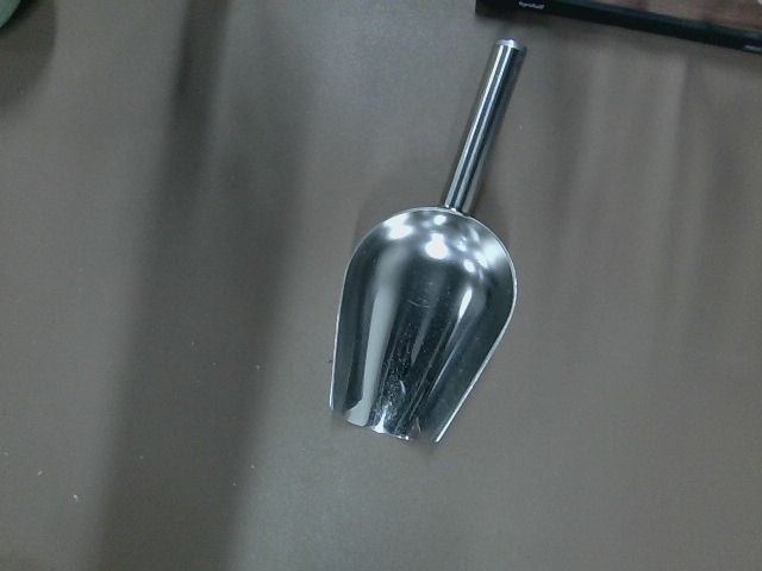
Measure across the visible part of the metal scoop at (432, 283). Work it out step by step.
True size: about 23.2 cm
Opposite edges: (374, 430), (525, 53)
Apparent size = sqrt((525 - 374)^2 + (430 - 53)^2) = 406 px
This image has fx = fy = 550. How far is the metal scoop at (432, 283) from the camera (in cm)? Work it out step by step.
Distance = focal length * true size / apparent size = 550 * 23.2 / 406 = 31.4 cm
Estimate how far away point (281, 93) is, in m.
0.34
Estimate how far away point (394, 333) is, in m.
0.32
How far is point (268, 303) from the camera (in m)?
0.35
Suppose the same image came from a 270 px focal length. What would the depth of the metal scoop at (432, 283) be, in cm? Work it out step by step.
Distance = focal length * true size / apparent size = 270 * 23.2 / 406 = 15.4 cm
